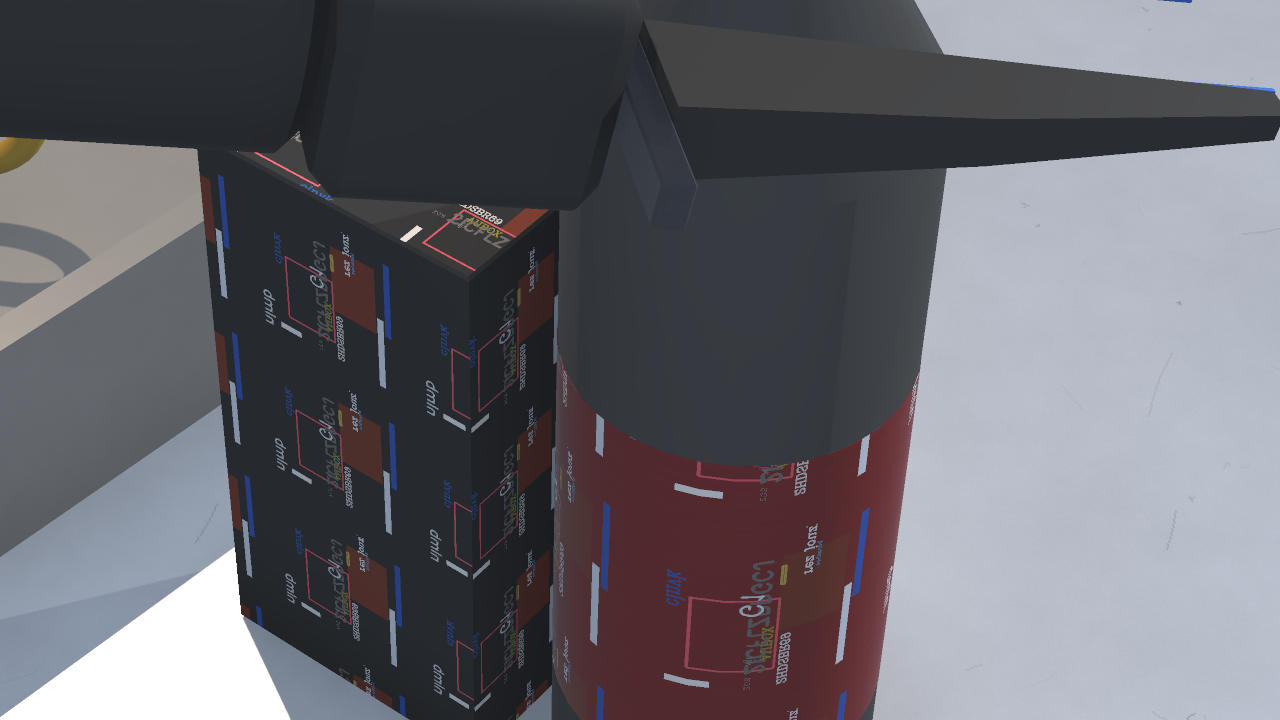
Measured from the camera, pixel x=721, y=667 sits behind pixel x=943, y=116 by 244 millimeters.
The scene depth at the box @ x=389, y=431 is 738 millimeters.
Looking through the camera, pixel x=1133, y=648 is about 842 millimeters away.
From the viewpoint of this photo, pixel x=1045, y=112 is 489 millimeters away.
The distance from the camera to pixel x=1223, y=174 comes out to 999 millimeters.
The distance separating the box @ x=389, y=431 and pixel x=943, y=116 is roughly 289 millimeters.
